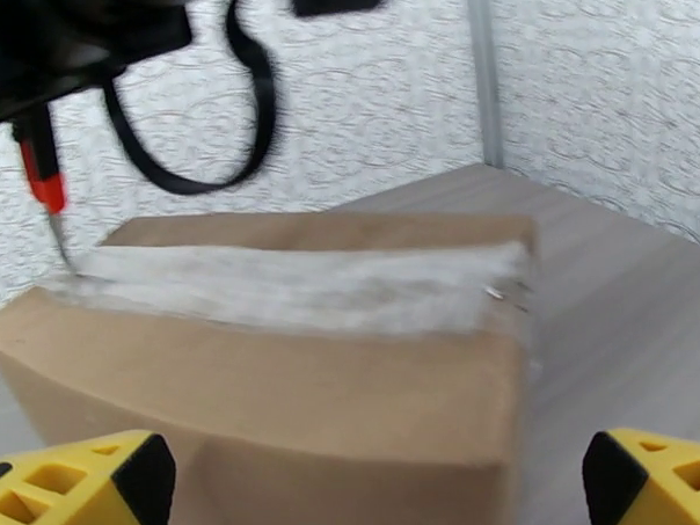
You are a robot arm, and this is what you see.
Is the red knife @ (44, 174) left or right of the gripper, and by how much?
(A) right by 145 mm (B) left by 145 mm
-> B
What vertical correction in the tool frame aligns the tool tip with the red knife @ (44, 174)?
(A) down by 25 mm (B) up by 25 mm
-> B
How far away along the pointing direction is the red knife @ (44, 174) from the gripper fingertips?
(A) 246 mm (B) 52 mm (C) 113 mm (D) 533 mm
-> C
